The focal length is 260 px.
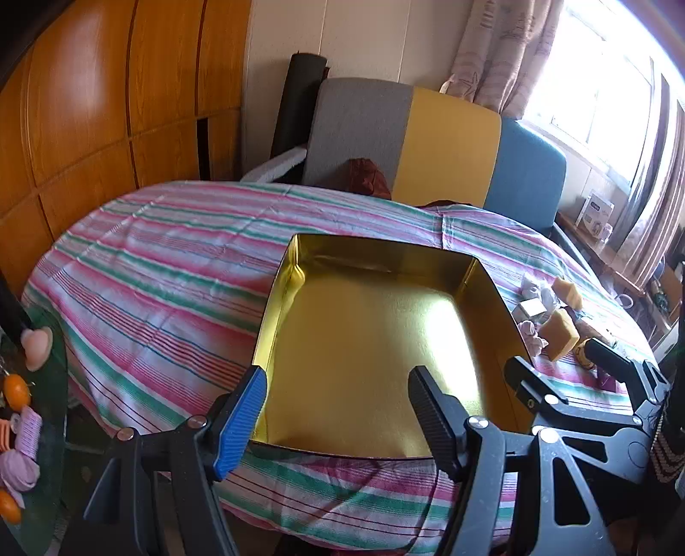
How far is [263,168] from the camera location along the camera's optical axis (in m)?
0.749

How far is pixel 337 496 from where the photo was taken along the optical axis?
0.170m

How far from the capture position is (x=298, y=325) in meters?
0.299

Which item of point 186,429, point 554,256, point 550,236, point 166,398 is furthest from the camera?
point 550,236

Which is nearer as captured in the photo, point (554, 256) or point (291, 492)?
point (291, 492)

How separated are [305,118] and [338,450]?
1.201 m

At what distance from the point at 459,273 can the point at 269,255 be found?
295 mm

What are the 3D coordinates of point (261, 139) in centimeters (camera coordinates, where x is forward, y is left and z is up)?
(123.1, 41.8, 88.5)

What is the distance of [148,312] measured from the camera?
0.282 m

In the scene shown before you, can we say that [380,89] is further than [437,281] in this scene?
Yes

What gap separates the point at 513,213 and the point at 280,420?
113.1cm

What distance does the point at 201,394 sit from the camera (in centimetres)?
21.9

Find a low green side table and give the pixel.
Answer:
(54, 435)

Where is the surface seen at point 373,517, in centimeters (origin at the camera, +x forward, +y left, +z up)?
(15.9, -3.0, -18.2)

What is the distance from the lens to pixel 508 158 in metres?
0.782

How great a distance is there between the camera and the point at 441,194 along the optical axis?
0.934 metres

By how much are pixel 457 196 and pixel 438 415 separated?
1051mm

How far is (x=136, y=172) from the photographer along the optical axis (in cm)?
65.4
